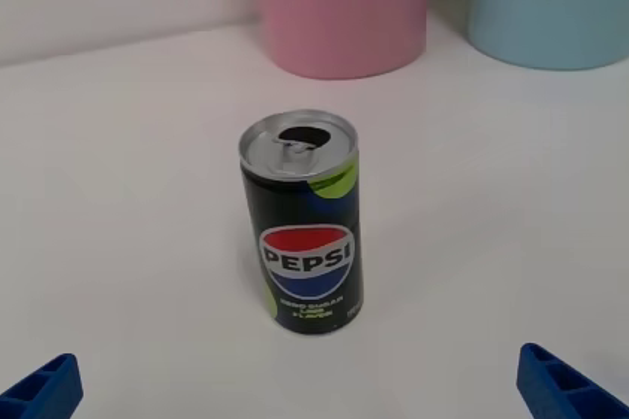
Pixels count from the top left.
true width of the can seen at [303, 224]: 5 centimetres
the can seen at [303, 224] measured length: 11 centimetres
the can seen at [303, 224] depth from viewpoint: 25 centimetres
